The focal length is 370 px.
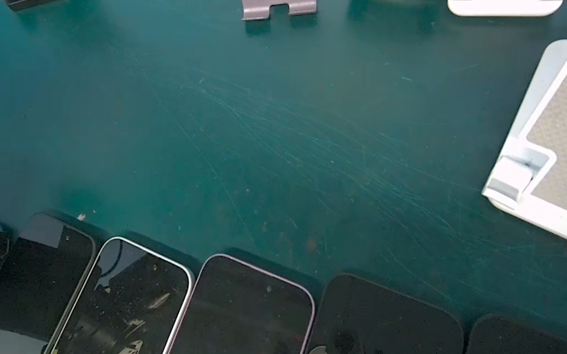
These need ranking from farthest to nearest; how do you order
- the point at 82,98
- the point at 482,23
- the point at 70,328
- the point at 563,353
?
the point at 82,98, the point at 482,23, the point at 70,328, the point at 563,353

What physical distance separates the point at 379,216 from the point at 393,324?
5.6cm

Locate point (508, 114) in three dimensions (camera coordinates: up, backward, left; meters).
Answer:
(0.035, -0.231, -0.134)

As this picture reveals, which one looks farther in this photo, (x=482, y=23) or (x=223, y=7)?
(x=223, y=7)

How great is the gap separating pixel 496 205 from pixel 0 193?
13.63 inches

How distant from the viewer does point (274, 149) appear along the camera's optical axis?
0.25 metres

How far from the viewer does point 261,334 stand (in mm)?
206

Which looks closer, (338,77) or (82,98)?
(338,77)

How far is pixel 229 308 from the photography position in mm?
214

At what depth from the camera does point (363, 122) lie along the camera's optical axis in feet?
0.81

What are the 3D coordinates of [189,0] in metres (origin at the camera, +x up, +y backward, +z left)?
(0.144, -0.316, 0.083)

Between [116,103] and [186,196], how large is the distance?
104 millimetres

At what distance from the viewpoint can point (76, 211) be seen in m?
0.26

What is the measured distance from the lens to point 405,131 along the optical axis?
238 millimetres

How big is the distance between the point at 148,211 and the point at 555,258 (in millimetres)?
238

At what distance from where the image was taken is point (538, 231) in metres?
0.20

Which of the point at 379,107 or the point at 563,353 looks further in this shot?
the point at 379,107

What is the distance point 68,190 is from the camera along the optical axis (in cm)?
26.8

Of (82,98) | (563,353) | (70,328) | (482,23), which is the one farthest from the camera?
(82,98)

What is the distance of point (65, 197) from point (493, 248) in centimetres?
28.3

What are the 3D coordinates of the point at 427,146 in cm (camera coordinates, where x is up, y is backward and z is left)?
(1.8, -23.2, -8.7)

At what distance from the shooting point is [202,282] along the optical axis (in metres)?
0.22

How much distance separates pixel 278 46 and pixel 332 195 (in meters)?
0.12
